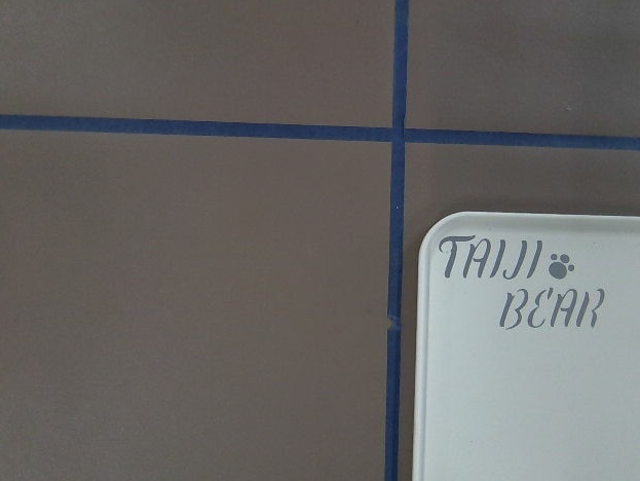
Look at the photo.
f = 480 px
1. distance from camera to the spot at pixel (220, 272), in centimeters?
33.8 cm
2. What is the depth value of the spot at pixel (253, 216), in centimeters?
33.9 cm
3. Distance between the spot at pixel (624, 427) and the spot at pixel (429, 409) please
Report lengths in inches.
6.1 in
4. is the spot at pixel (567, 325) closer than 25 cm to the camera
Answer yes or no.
No
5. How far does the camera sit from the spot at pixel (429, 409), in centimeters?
34.9 cm
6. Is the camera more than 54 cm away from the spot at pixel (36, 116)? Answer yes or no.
No
